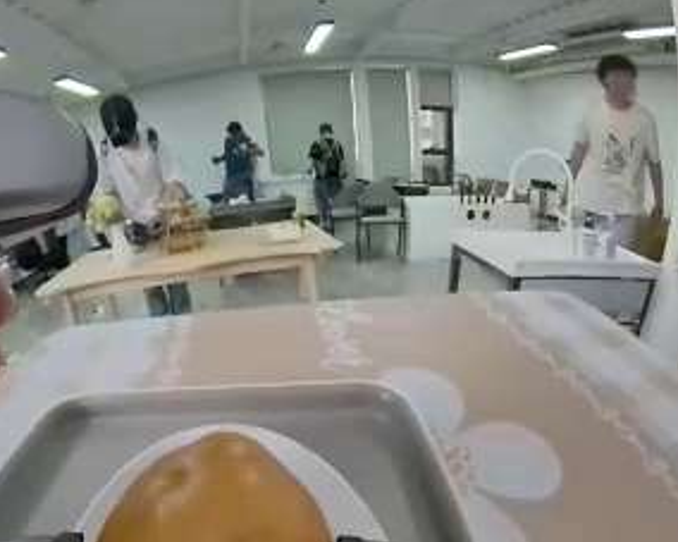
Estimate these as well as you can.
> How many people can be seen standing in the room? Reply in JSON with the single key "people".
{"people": 4}
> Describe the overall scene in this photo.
In the foreground, a rounded yellow-brown item sits on a white plate in a grey tray, on a table with a pink-beige and white floral covering. Behind it is a bright, white-walled room with a wooden table on the left, a white table on the right and some chairs. Several people are standing around the room, under ceiling lights.
> is the grey tray located at column 387, row 419 nearer to camera compared to the surface at column 103, row 263
yes
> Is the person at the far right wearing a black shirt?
No, it's a light-coloured one.
